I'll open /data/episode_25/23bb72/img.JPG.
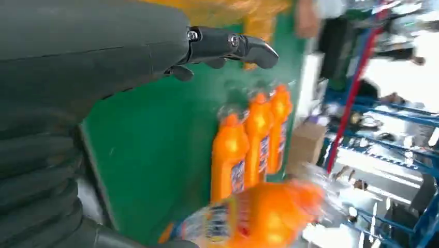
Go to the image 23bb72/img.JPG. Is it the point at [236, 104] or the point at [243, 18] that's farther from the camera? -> the point at [236, 104]
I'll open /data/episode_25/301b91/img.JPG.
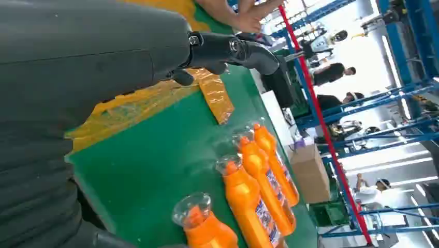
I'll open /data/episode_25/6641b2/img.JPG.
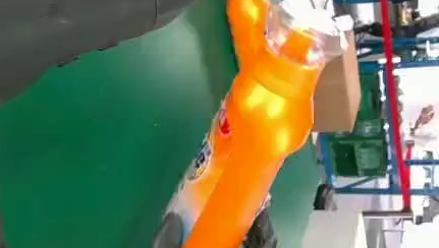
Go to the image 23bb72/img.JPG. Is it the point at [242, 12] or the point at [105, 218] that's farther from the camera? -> the point at [242, 12]
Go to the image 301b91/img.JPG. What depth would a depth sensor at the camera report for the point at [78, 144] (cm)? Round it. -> approx. 25cm
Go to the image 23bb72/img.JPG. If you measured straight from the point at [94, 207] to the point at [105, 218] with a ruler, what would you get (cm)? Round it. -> approx. 3cm
